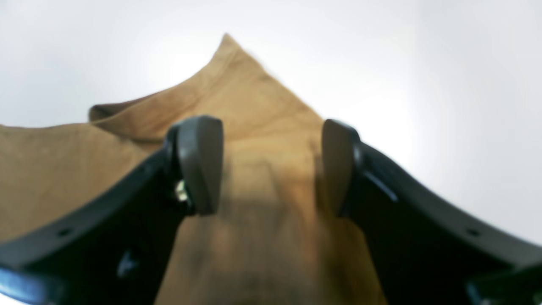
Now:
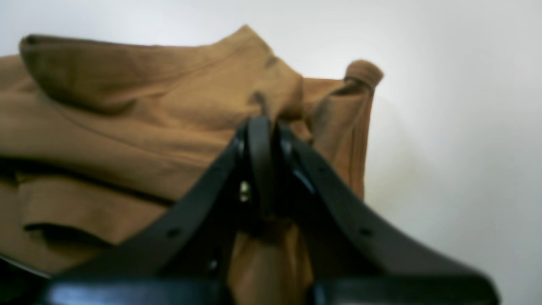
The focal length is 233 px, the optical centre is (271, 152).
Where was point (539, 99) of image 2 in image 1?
out of view
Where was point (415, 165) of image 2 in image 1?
out of view
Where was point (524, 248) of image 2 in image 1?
out of view
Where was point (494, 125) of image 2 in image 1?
out of view
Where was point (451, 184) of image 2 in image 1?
out of view
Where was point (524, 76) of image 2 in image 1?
out of view
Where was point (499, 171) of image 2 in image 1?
out of view
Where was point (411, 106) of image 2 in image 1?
out of view
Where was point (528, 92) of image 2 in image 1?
out of view
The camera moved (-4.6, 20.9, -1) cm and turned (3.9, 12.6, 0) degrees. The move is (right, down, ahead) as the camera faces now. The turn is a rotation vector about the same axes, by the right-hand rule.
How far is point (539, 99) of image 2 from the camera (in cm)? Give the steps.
Match in image 1: out of view, so can't triangulate
Depth ≈ 14.8 cm
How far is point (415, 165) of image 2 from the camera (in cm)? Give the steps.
Match in image 1: out of view, so can't triangulate
Depth ≈ 14.5 cm
